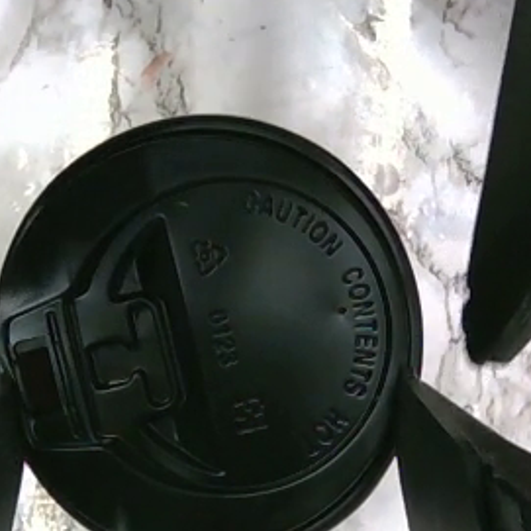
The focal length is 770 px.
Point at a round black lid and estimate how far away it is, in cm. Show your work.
Location: (210, 318)
Opposite edges: (22, 406), (409, 270)
Apparent size = √((409 − 22)² + (406 − 270)²) = 410 px
True size ≈ 7.5 cm
Distance from the camera = focal length × true size ÷ apparent size = 770 × 7.5 ÷ 410 = 14.1 cm
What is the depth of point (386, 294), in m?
0.14
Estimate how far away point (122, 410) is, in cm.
14.0
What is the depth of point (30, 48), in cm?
27.6
